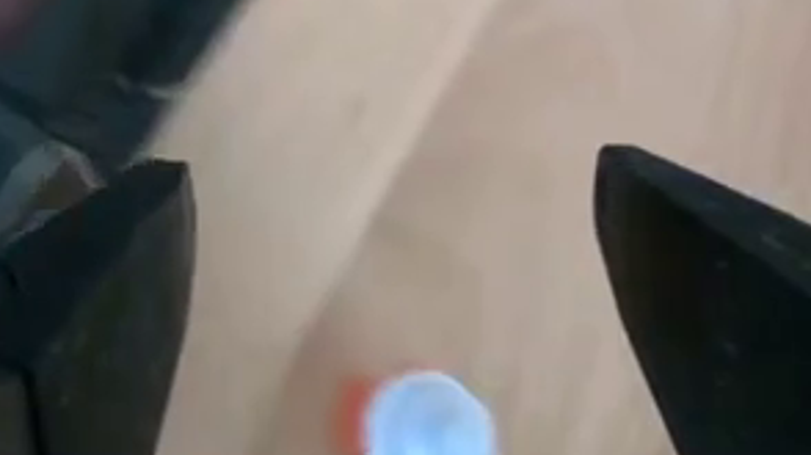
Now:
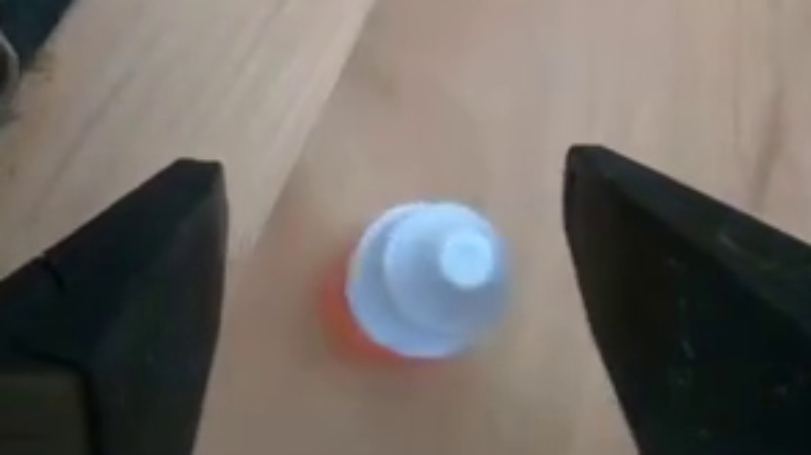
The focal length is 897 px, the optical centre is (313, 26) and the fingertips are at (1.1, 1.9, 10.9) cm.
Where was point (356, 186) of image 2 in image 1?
[374, 329]
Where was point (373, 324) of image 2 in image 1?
out of view
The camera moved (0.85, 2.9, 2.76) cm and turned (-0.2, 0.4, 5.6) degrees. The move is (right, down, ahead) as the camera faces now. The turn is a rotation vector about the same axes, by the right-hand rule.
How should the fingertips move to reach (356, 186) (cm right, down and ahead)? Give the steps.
In image 1: (374, 329)
Lens distortion: small
Corrected for the turn = (374, 329) rotated by (0.2, -0.4, -5.6) degrees = (397, 318)
Parallax in y = 318 - 186 = 132 px
Pixels from centre = 318 - 26 = 292 px
Depth = (focal length × move down - pixels from centre × move ahead) / parallax = (897 × 2.9 - 292 × 2.76) / 132 = (2601.3 - 805.92) / 132 = 1795.38 / 132 = 13.6 cm
Right of the camera = (x - centre x) × depth / focal length = (356 - 313) × 13.6 / 897 = 0.7 cm
Down from the camera = (y - centre y) × depth / focal length = (186 - 26) × 13.6 / 897 = 2.4 cm
From the fingertips = (right, down, depth) - fingertips = (0.7, 2.4, 13.6) - (1.1, 1.9, 10.9) = (-0.4, 0.5, 2.7) cm
If I closed now, would that point be between the fingertips? no
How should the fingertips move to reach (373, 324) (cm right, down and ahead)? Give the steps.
In image 1: out of view, so can't triangulate
Estimated depth ≈ 10.0 cm
Right of the camera = (x - centre x) × depth / focal length = (373 - 313) × 10.0 / 897 = 0.7 cm
Down from the camera = (y - centre y) × depth / focal length = (324 - 26) × 10.0 / 897 = 3.3 cm
From the fingertips = (right, down, depth) - fingertips = (0.7, 3.3, 10.0) - (1.1, 1.9, 10.9) = (-0.4, 1.4, -0.9) cm
If I closed now, would that point be between the fingertips? maybe
